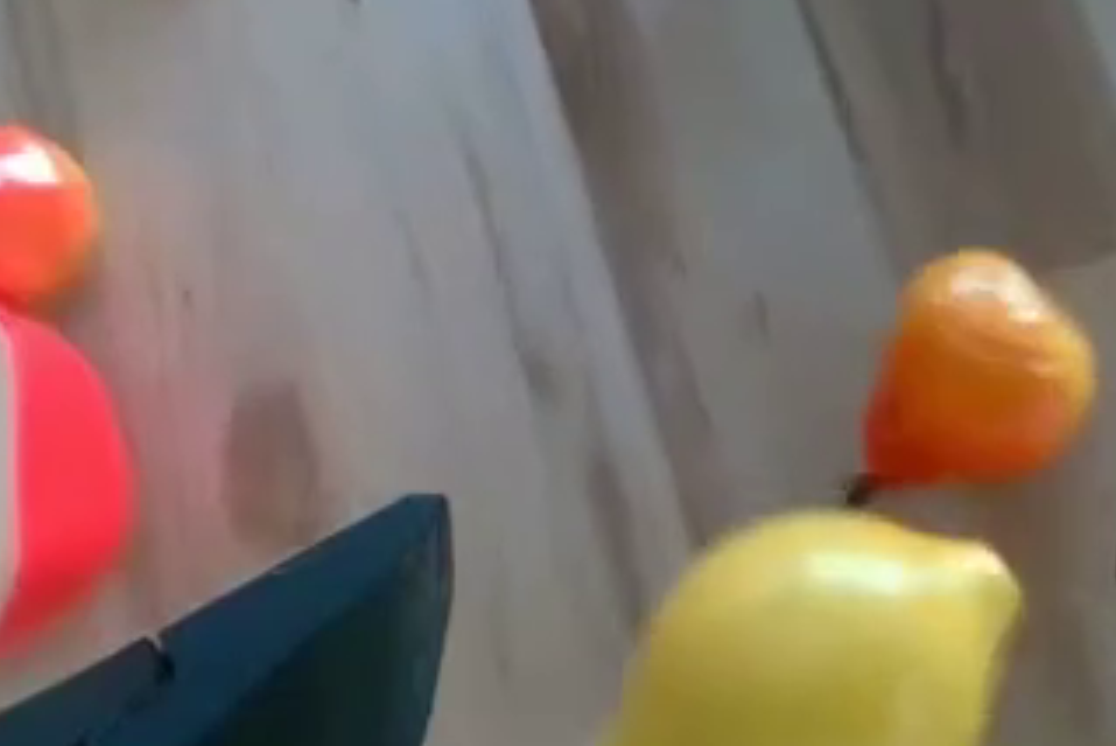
How far is the yellow lemon @ column 809, row 681 away from the orange pear-shaped fruit @ column 977, row 373?
The orange pear-shaped fruit @ column 977, row 373 lies at a distance from the yellow lemon @ column 809, row 681 of about 48 mm.
What width must the gripper clear to close on the orange pear-shaped fruit @ column 977, row 373?
The breadth of the orange pear-shaped fruit @ column 977, row 373 is about 29 mm.
What distance separates the yellow lemon @ column 809, row 681 from the camera?
From the viewpoint of this photo, the yellow lemon @ column 809, row 681 is 136 mm away.
